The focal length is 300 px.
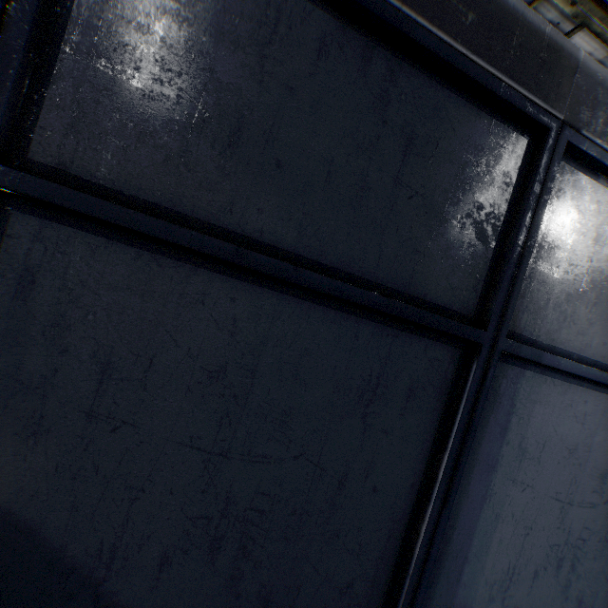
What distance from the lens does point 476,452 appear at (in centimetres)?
151

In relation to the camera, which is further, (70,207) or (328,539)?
(328,539)

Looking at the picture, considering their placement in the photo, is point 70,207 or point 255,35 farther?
point 255,35

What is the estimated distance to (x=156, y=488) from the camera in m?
1.11

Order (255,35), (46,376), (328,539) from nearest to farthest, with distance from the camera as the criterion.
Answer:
1. (46,376)
2. (255,35)
3. (328,539)

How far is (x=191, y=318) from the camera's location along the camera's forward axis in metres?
1.09

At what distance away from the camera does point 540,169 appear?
4.57 feet

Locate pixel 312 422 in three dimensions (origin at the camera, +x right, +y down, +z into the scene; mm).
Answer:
(33, 488, 1254)

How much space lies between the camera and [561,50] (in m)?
1.37

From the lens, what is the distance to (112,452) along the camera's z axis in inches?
41.6

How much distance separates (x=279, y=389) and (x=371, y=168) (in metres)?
0.96

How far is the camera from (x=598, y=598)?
6.22 ft

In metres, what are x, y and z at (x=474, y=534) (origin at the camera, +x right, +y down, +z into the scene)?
(0.88, 1.18, 1.56)

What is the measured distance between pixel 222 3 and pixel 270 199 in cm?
65

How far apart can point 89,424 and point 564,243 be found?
7.35 feet

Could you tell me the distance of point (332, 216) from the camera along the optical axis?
47.2 inches

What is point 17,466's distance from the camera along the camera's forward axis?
0.98 meters

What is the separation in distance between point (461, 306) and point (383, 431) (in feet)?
2.21

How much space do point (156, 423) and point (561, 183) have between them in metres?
2.12

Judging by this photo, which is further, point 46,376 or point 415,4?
point 415,4

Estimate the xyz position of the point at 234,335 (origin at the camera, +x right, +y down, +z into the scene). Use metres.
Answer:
(-0.26, 0.12, 1.14)

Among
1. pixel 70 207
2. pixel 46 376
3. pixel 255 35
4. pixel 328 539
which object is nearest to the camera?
pixel 70 207

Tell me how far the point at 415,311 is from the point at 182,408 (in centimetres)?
99
